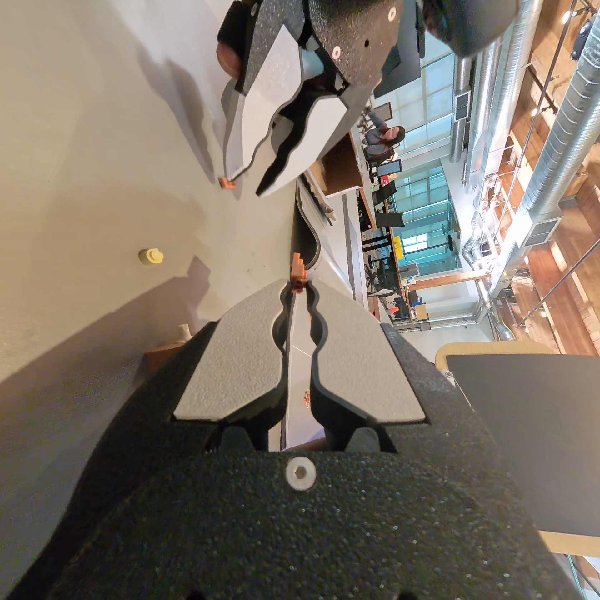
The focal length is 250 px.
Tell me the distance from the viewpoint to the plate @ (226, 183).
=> roughly 205 mm
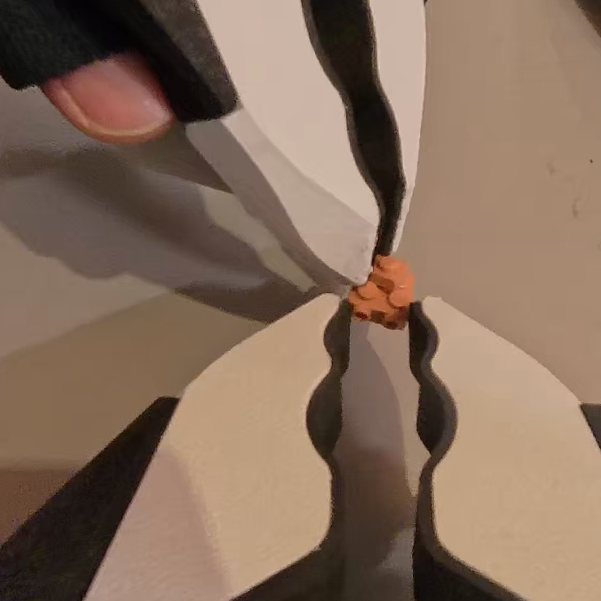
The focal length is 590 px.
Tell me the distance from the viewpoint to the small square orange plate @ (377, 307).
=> roughly 142 mm
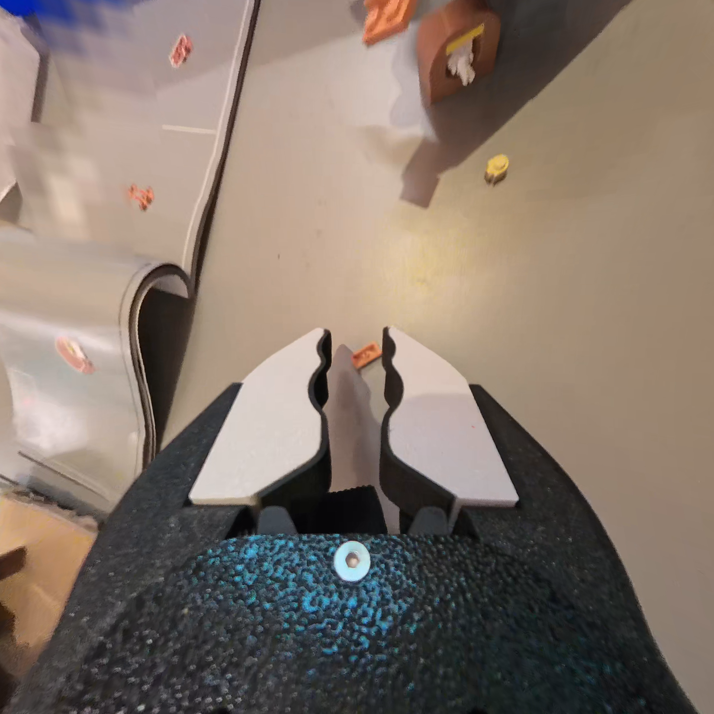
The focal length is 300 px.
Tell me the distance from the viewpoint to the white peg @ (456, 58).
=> roughly 135 mm
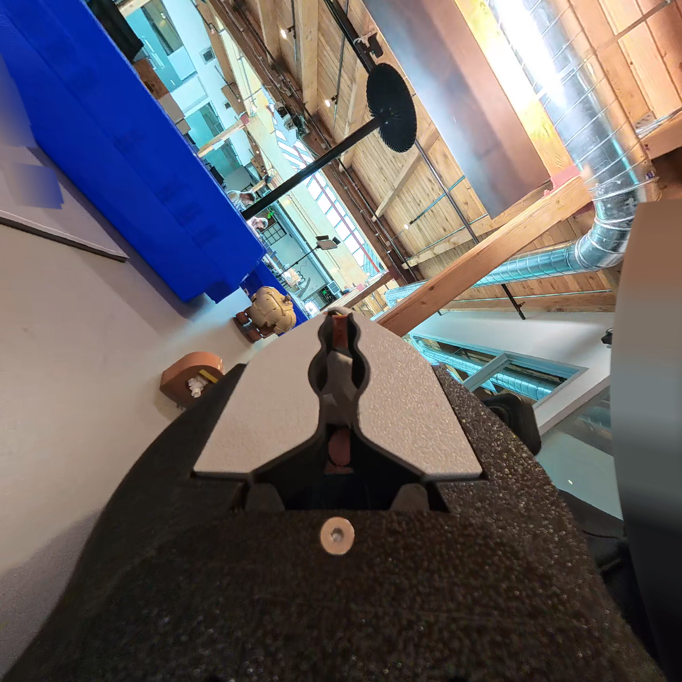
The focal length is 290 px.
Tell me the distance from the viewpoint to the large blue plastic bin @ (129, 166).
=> roughly 253 mm
